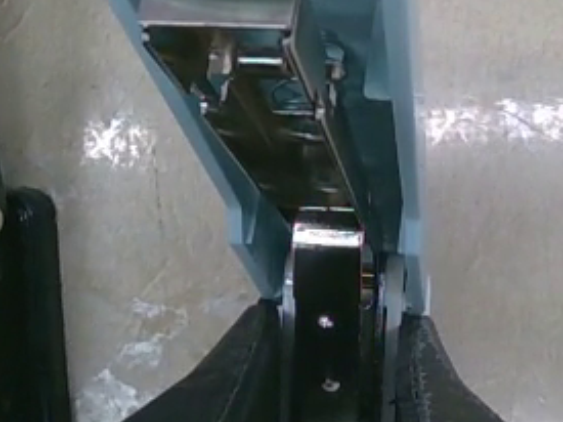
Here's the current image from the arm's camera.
distance from camera to point [267, 54] - 74mm.
depth at point [467, 1] - 176mm.
measured depth of point [68, 193] - 184mm.
point [17, 298] depth from viewpoint - 173mm.
point [166, 353] distance from point [17, 109] - 63mm.
depth of point [17, 109] - 185mm.
true distance point [17, 298] to point [467, 1] - 116mm.
